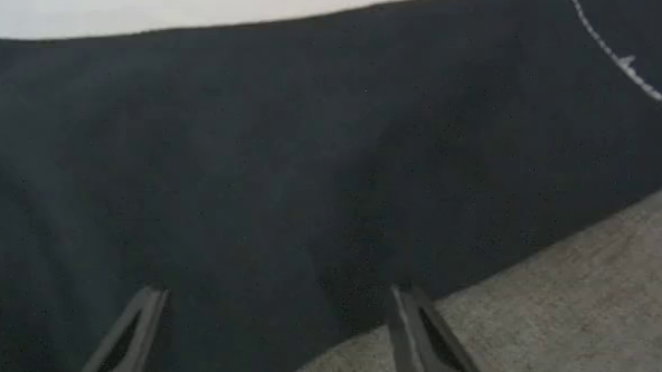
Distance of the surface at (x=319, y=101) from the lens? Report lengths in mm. about 129 millimeters
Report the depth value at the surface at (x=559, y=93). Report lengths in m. about 0.13 meters
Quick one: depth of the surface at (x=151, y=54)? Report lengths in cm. about 14 centimeters
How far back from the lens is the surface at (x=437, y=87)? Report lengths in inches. about 5 inches
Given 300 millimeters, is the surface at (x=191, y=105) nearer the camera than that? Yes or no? yes
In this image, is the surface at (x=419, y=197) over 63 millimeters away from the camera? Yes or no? yes
